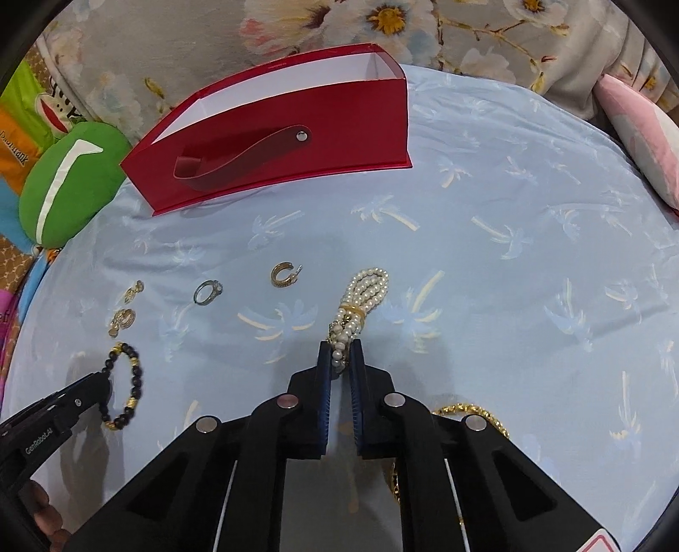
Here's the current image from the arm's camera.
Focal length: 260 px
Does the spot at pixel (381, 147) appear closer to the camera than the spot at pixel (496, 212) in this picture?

No

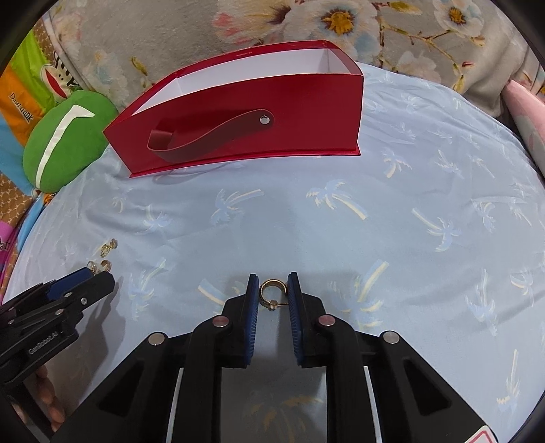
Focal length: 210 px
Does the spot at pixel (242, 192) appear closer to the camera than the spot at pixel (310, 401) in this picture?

No

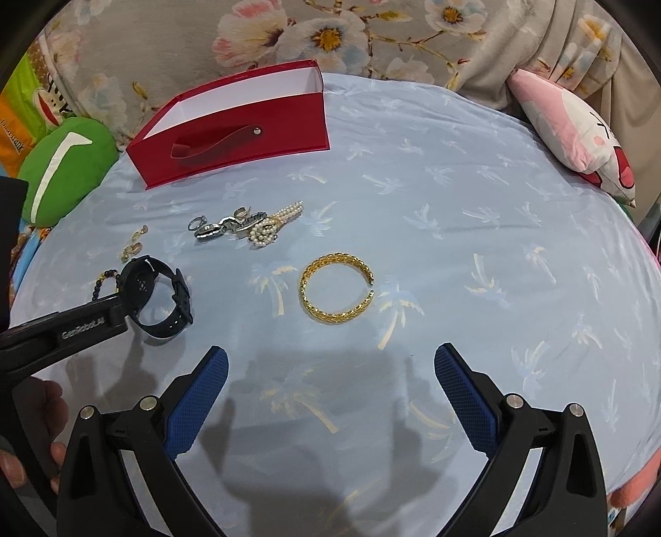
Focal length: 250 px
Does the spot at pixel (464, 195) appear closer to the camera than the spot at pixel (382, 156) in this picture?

Yes

